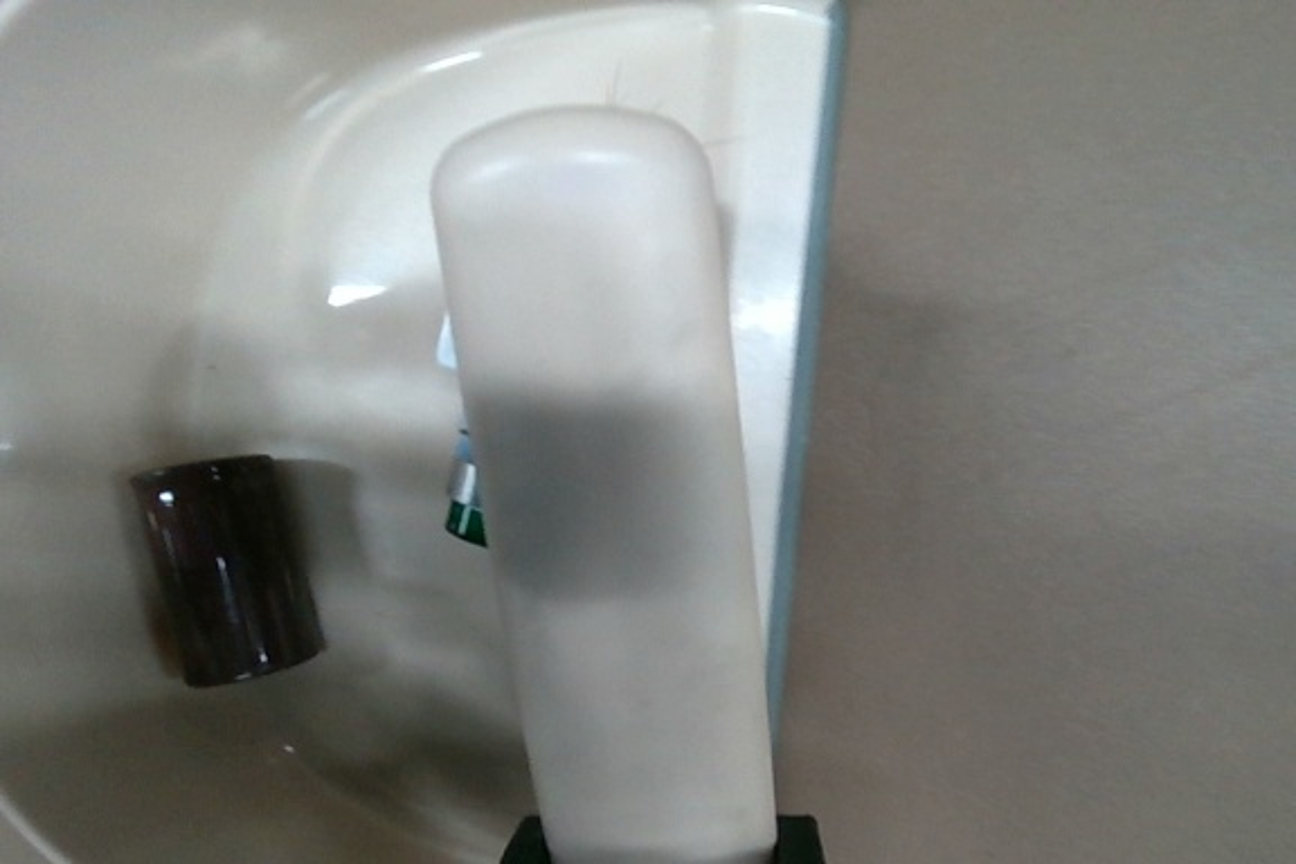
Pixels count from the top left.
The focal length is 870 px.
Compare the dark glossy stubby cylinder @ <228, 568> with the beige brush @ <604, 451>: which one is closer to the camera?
It looks like the beige brush is nearer.
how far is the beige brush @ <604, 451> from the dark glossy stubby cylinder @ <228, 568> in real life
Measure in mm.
I'd say 115 mm.
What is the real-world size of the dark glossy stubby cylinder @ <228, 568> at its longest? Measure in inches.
Best guess, 1.9 in.
